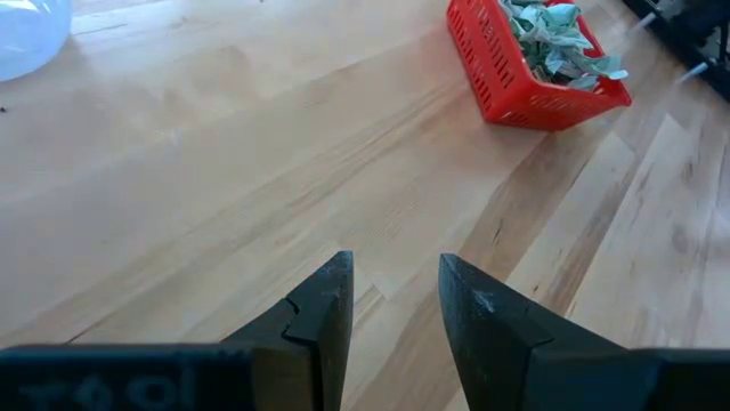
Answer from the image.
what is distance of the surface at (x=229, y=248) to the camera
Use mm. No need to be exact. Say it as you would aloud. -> One hundred seventy-six millimetres.
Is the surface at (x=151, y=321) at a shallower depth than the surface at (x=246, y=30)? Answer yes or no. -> Yes.
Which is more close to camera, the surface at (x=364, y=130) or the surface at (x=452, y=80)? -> The surface at (x=364, y=130).
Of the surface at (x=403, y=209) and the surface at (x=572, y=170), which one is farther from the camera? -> The surface at (x=572, y=170).
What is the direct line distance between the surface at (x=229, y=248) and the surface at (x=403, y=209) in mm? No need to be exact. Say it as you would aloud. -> One hundred two millimetres.
